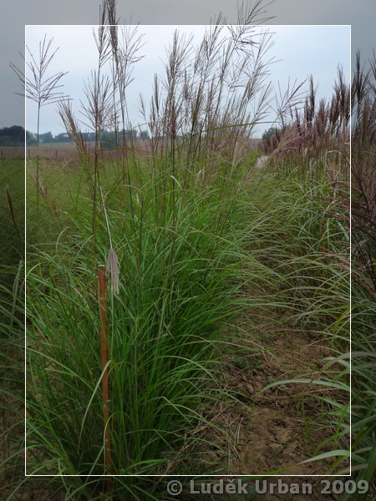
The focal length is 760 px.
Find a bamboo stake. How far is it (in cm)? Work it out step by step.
Position in the image: (104, 371)
Edges: (101, 265), (108, 492)
Apparent size = sqrt((108 - 101)^2 + (492 - 265)^2) = 227 px
True size: about 88.3 cm
Depth = focal length * true size / apparent size = 760 * 88.3 / 227 = 295.6 cm
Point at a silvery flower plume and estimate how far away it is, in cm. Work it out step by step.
Position in the image: (114, 270)
Edges: (110, 247), (116, 293)
Apparent size = sqrt((116 - 110)^2 + (293 - 247)^2) = 46 px
True size: about 16.4 cm
Depth = focal length * true size / apparent size = 760 * 16.4 / 46 = 271.0 cm
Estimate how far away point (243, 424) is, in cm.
357.4
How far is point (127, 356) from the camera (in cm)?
317.7
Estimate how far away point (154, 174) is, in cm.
389.6
